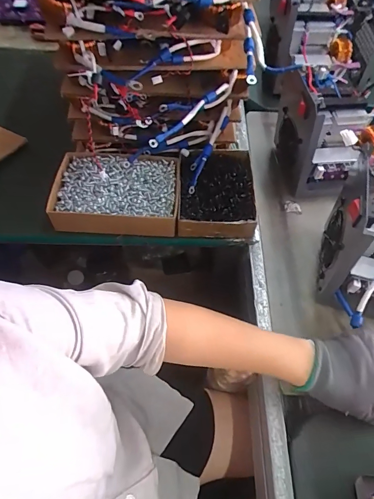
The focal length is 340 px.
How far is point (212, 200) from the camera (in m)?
0.583
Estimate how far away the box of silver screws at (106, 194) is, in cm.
60.0
